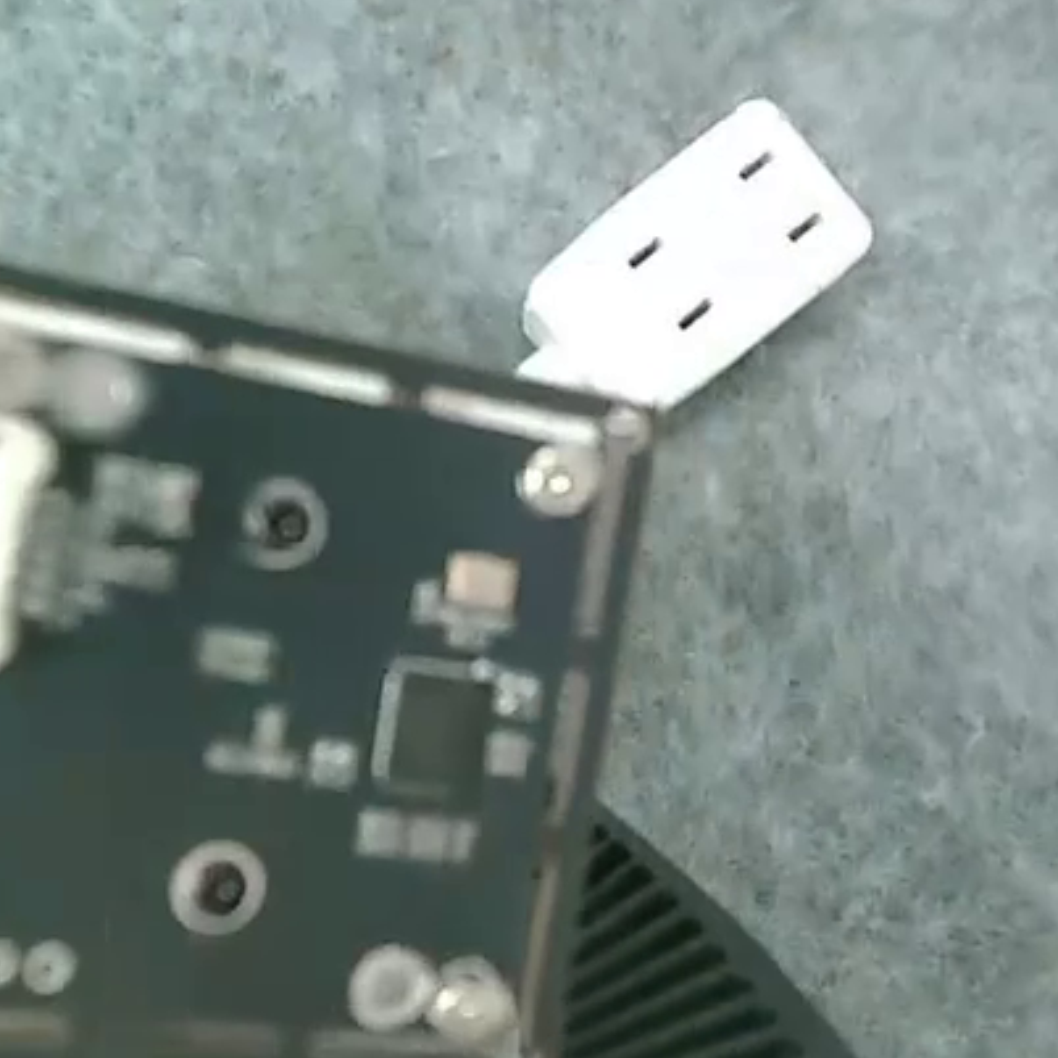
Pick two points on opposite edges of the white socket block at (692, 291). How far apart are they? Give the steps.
True span ≈ 3.1 cm
Edge pixels: (620, 201), (743, 356)
Span in pixels = √((743 - 620)² + (356 - 201)²) = 198 px
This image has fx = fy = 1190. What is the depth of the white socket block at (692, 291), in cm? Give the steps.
Depth = focal length · true span / span in pixels = 1190 · 3.1 / 198 = 18.6 cm
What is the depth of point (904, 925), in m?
0.200
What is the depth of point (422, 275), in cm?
20.4
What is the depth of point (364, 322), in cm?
20.3
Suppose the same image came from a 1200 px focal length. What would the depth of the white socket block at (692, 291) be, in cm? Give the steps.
Depth = focal length · true span / span in pixels = 1200 · 3.1 / 198 = 18.8 cm
